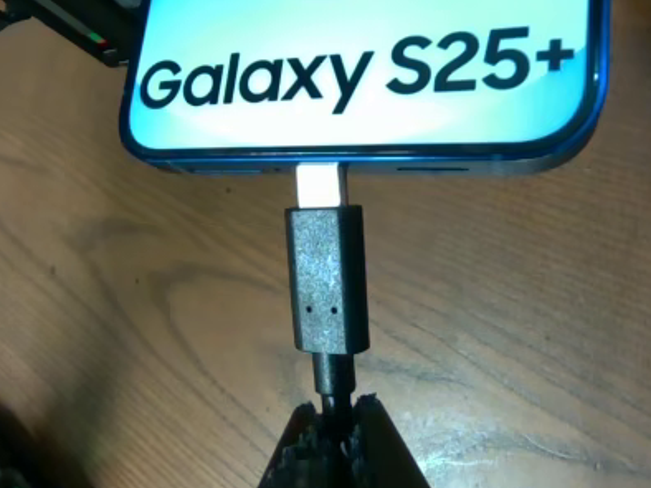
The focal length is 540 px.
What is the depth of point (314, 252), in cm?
8.7
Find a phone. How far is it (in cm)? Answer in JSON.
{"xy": [385, 63], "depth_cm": 8.0}
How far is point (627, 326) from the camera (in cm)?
22.3
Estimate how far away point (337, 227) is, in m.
0.085
